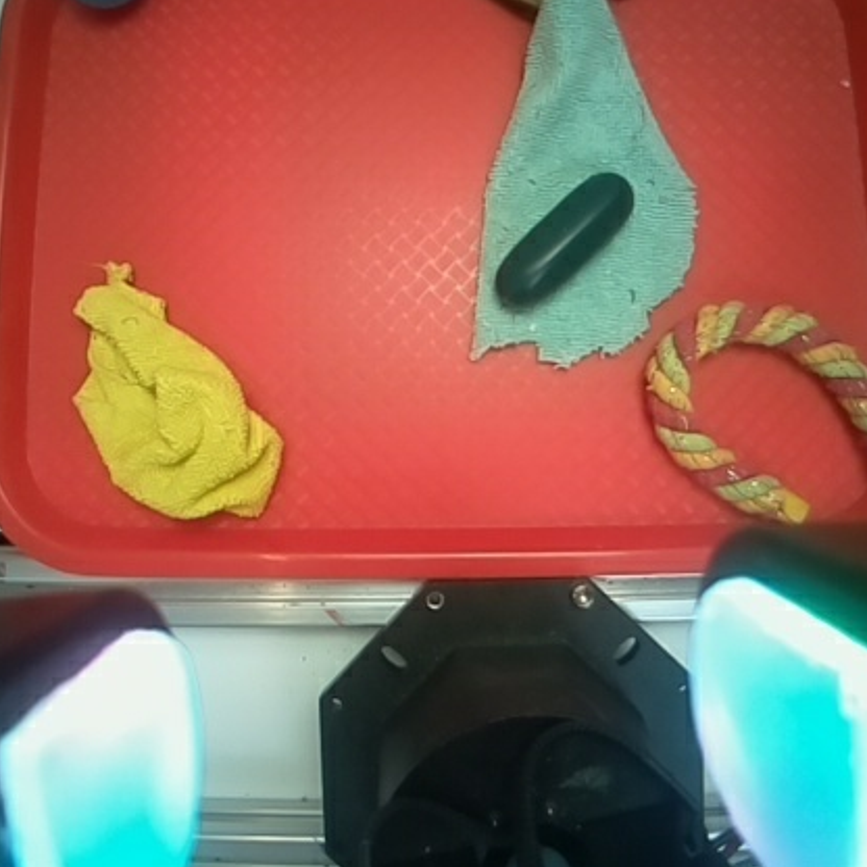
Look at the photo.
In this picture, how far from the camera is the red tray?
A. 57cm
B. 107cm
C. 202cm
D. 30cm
D
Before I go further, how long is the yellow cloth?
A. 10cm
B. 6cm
A
